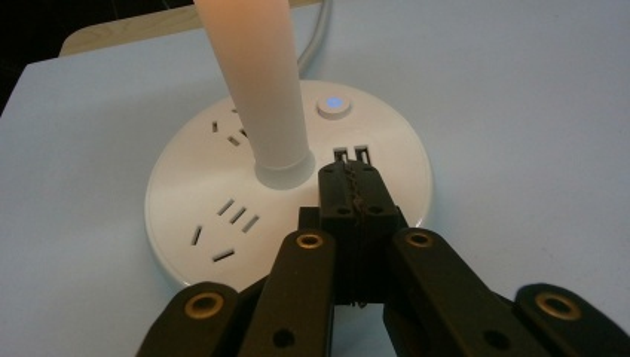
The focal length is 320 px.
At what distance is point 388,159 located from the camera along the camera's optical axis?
129 mm

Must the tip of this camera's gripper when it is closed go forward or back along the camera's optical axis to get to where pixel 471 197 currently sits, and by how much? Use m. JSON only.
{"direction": "forward", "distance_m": 0.037}

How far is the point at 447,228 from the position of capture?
0.466ft

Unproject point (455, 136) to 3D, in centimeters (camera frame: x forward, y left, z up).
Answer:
(17.3, -7.5, 2.3)

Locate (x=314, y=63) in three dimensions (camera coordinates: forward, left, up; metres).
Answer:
(0.224, 0.001, 0.080)

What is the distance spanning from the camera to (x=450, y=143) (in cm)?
17.0

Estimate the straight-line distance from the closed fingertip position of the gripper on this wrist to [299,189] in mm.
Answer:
19

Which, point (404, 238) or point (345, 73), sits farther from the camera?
point (345, 73)

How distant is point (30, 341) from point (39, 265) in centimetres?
3.5

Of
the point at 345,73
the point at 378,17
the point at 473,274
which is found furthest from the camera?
the point at 378,17

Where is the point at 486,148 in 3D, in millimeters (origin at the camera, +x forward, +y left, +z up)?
(167, -89, 16)

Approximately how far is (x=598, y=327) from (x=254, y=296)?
0.059m

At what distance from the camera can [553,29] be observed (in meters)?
0.223

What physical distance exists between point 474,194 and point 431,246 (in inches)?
3.77

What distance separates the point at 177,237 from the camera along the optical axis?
11.6cm

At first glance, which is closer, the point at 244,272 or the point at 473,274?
the point at 473,274

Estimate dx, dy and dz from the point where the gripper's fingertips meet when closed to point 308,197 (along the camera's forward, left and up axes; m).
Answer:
(0.008, 0.012, 0.001)

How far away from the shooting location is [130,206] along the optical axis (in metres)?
0.164

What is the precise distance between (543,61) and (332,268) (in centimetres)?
22.0

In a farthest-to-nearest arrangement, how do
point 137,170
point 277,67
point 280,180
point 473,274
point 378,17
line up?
point 378,17, point 137,170, point 280,180, point 277,67, point 473,274

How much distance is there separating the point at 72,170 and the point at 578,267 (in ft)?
0.832

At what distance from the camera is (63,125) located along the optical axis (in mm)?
208

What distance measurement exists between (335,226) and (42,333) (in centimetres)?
13.7

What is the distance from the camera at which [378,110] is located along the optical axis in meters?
0.147

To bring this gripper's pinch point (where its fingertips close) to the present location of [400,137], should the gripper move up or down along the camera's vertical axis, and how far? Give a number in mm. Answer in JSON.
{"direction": "up", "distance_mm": 25}

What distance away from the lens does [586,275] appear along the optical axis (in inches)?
4.94

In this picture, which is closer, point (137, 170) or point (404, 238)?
point (404, 238)
